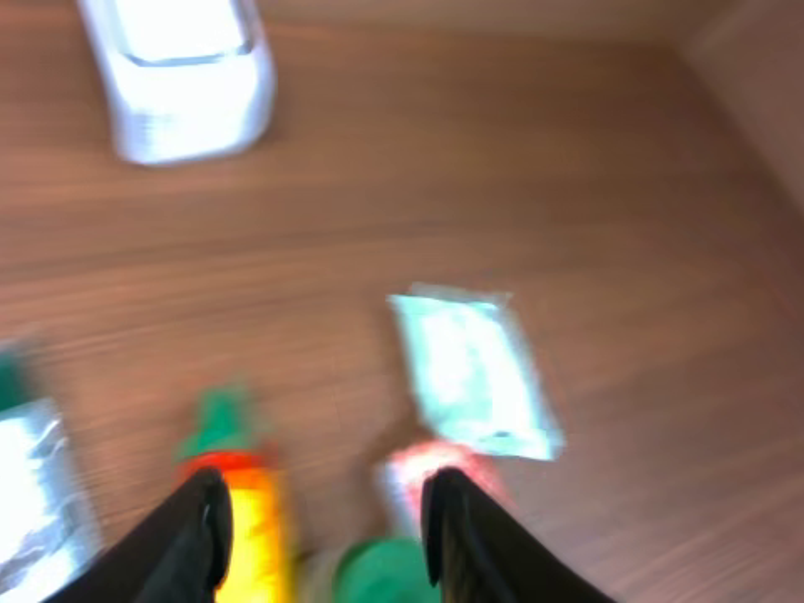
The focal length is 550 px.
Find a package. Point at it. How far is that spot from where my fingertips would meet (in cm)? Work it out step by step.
Where the fingertips would meet: at (327, 496), depth ~ 9.5 cm
Package: at (474, 379), depth ~ 37.4 cm
Ahead = object depth - fingertip depth = 37.4 - 9.5 = 27.9 cm
Right of the fingertips ~ 9.9 cm
Down from the fingertips ~ 1.8 cm
Total distance = sqrt(ahead**2 + right**2 + down**2) = sqrt(27.9**2 + 9.9**2 + 1.8**2) = 29.7 cm
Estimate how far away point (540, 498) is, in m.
0.36
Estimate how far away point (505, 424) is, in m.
0.36
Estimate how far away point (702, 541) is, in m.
0.38
